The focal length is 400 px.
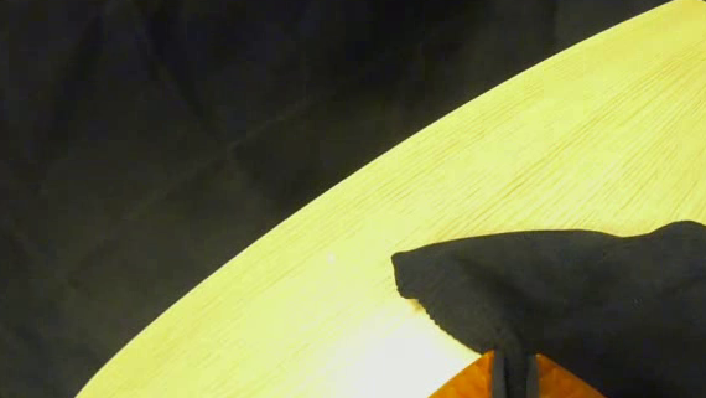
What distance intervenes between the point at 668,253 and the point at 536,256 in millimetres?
69

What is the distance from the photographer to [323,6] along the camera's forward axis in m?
0.395

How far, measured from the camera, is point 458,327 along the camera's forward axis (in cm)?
16.3

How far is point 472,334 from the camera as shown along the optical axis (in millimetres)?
157

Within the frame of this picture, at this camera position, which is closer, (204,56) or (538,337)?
(538,337)

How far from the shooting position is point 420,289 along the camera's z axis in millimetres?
182

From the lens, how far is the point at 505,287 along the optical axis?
0.163 meters

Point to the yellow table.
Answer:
(524, 153)

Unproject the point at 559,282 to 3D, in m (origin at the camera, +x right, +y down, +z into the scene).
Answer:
(0.092, 0.045, 0.157)

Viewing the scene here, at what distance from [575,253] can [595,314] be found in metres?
0.036

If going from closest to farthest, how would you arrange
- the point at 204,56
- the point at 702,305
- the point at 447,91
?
the point at 702,305 → the point at 204,56 → the point at 447,91

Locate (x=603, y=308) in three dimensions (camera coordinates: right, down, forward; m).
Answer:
(0.108, 0.058, 0.143)

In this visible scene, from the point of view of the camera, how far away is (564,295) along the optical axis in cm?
15.3

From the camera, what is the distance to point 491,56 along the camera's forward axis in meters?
0.587

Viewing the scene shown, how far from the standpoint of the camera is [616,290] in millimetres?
145

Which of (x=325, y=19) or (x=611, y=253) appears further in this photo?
(x=325, y=19)

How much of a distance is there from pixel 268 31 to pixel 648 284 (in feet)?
1.377

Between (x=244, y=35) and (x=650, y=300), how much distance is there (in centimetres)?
42.9
